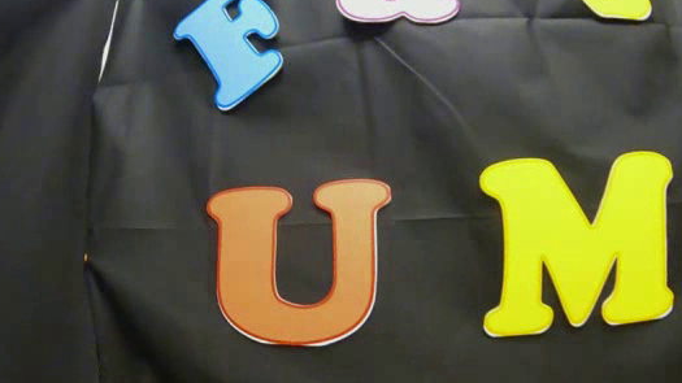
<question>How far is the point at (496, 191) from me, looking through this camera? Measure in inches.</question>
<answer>22.0 in</answer>
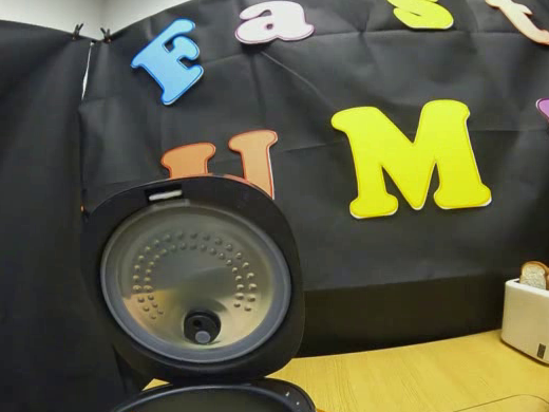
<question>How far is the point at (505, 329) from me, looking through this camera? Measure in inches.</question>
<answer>21.5 in</answer>
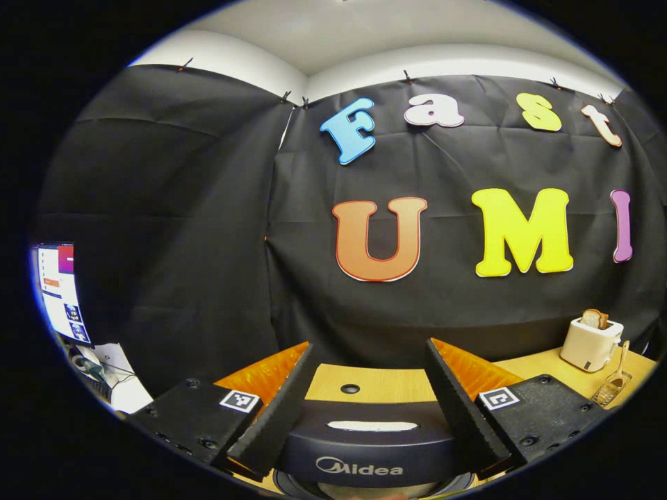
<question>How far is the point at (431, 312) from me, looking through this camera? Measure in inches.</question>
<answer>21.0 in</answer>
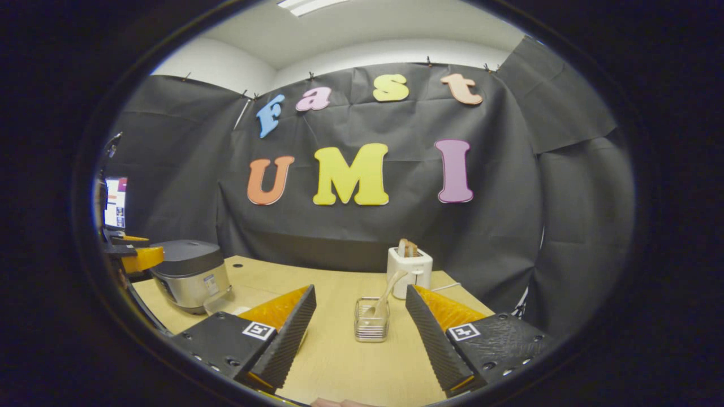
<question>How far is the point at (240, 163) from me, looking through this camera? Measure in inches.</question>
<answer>38.3 in</answer>
